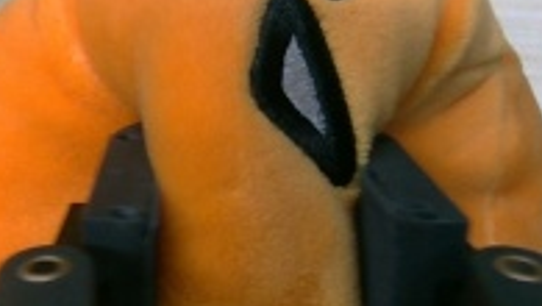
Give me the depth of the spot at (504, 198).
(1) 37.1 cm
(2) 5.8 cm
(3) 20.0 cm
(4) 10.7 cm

4

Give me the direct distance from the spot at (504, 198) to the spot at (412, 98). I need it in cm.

2.5 cm

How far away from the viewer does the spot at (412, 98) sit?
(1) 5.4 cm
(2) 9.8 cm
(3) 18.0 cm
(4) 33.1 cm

2

